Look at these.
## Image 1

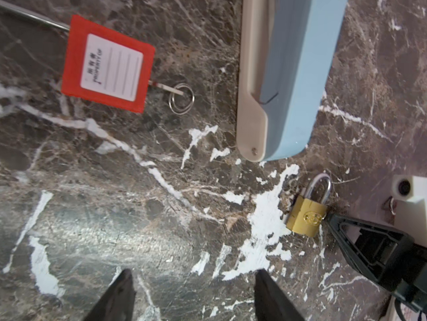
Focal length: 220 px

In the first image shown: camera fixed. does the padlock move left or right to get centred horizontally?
Left.
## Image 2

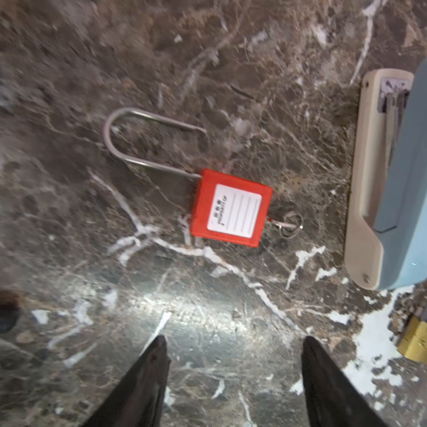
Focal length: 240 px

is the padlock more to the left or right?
Right.
